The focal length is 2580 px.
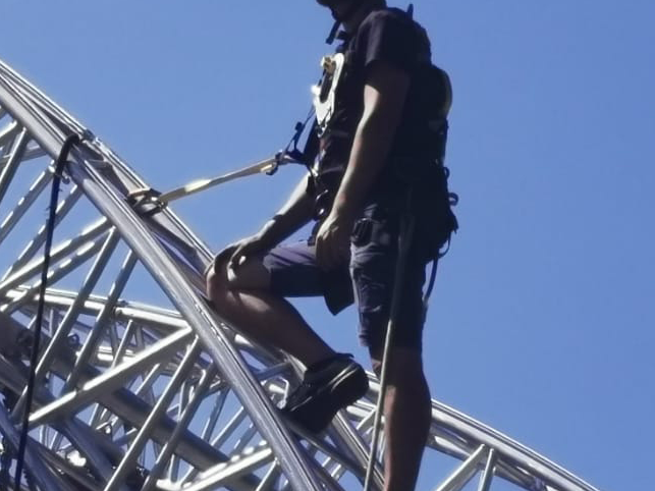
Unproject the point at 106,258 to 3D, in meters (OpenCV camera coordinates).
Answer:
(-1.20, 0.07, 14.04)

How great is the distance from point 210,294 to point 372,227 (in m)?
1.37

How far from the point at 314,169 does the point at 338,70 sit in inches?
21.4

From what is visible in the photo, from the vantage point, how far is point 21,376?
1489 centimetres

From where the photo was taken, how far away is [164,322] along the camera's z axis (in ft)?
55.7

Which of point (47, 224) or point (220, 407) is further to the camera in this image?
point (220, 407)

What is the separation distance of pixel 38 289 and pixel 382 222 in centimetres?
432

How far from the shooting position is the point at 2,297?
15.1 meters

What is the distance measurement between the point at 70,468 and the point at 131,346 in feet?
13.5

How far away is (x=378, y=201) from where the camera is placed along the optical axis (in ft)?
37.2

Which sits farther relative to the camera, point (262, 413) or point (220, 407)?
point (220, 407)

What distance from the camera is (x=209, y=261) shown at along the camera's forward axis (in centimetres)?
1442

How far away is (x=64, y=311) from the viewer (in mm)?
17744

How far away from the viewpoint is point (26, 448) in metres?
14.2

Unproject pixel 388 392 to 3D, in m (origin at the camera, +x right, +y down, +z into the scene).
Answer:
(0.26, 0.64, 11.30)

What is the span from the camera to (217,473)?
13.3 m

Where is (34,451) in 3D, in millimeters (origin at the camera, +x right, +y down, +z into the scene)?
(-1622, 1141, 14272)

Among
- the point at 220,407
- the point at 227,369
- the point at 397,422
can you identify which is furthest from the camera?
the point at 220,407

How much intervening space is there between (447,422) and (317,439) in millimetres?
5131

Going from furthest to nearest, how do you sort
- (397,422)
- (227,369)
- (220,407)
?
(220,407), (227,369), (397,422)

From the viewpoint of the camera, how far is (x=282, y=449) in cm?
1315

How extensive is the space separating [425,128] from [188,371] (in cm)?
309

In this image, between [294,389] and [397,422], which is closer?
[397,422]
